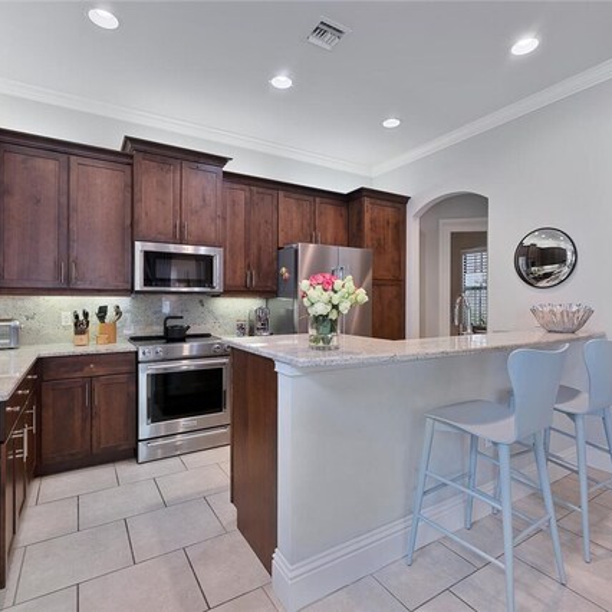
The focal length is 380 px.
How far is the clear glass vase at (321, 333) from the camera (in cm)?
181.7
